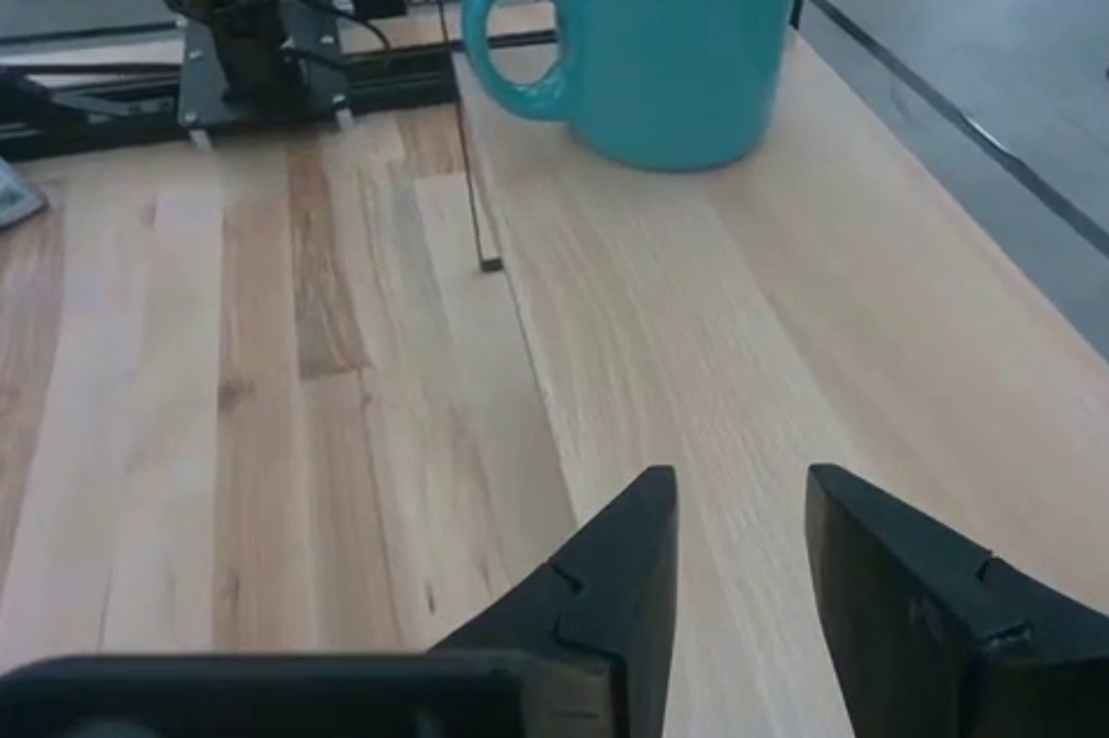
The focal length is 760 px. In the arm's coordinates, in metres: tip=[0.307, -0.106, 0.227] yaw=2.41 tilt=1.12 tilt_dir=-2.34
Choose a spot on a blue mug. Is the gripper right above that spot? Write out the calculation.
Blue mug: pixel (657, 85)
Going straight down, the gripper lands at: (677, 722)
Error right in the image ~ -0.012 m
Error up in the image ~ 0.230 m
Image right, in the arm's axes = (cos(yaw), sin(yaw)) = (cos(2.41), sin(2.41)) = (-0.744, 0.668)
Image up, in the arm's axes = (-sin(yaw), cos(yaw)) = (-0.668, -0.744)
Move = error right * image right + error up * image up = -0.012 * (-0.744, 0.668) + 0.230 * (-0.668, -0.744) = (-0.145, -0.179) m
Goal = tip + move = (0.307, -0.106) + (-0.145, -0.179) = (0.162, -0.285) m
Distance to move = sqrt((-0.145)**2 + (-0.179)**2) = 0.230 m
Lined up (within 0.02 m)? 0.230 >= 0.02, so no
